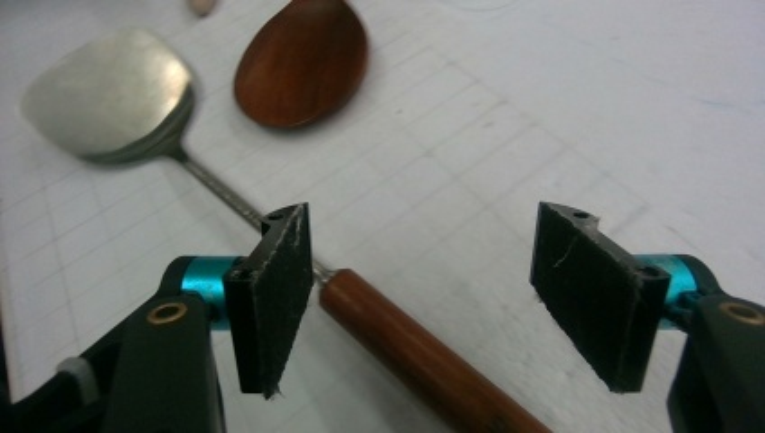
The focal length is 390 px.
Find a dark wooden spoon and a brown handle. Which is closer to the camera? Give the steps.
Dark wooden spoon: at (302, 69), depth ≈ 21.0 cm
Brown handle: at (471, 403), depth ≈ 11.0 cm
Depths: 11.0 < 21.0
Closer: brown handle
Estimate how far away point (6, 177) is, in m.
0.21
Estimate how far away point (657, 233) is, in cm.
14.6
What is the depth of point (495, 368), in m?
0.13
